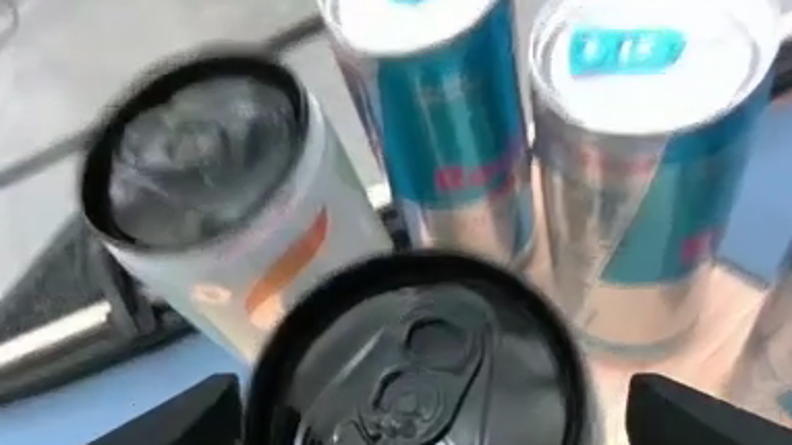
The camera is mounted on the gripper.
sideways offset the silver black-topped can at (417, 406) vs gripper

Probably 0.3 cm left.

